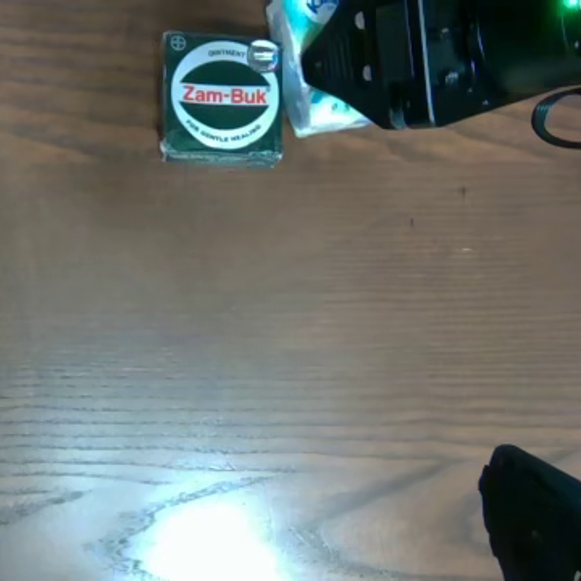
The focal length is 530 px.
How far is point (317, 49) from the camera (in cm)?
24.9
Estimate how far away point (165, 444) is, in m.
0.296
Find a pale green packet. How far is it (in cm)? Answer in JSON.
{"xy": [309, 120], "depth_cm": 27.1}
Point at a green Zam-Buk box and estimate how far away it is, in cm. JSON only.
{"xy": [223, 75], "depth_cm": 26.9}
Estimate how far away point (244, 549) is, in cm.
30.3
